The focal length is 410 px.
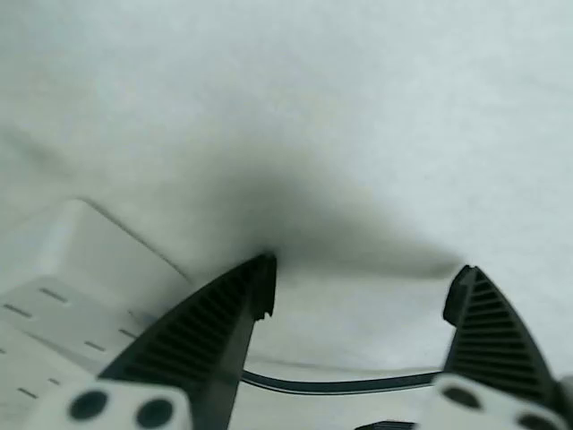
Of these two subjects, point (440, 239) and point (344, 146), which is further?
point (440, 239)

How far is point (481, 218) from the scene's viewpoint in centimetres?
11.7

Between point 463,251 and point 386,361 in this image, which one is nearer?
point 463,251

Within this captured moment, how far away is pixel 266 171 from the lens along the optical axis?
4.20 inches

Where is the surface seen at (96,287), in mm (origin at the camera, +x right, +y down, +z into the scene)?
(-47, 20, 104)

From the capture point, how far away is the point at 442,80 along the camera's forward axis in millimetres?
87

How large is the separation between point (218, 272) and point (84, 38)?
8.2cm

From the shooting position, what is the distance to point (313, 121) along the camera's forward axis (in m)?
0.10

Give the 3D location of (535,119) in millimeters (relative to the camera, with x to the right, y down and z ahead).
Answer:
(58, -21, 93)

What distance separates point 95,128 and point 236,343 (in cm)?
6.2

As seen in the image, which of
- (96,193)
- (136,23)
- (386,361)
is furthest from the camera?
(386,361)

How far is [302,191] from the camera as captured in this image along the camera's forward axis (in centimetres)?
11.1

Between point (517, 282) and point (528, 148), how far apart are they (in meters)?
0.06

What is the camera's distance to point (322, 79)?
0.09 meters

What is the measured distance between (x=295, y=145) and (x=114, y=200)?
0.05 metres

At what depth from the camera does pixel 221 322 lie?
0.326 ft

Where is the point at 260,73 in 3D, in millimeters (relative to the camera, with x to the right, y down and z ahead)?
(-5, -29, 87)

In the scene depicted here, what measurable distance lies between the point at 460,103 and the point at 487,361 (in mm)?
56

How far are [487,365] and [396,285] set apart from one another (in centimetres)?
5.6

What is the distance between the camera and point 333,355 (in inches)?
7.19

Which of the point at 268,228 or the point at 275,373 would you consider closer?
the point at 268,228

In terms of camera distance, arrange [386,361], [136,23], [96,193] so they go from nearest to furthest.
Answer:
1. [136,23]
2. [96,193]
3. [386,361]

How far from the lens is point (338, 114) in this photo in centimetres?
9.3
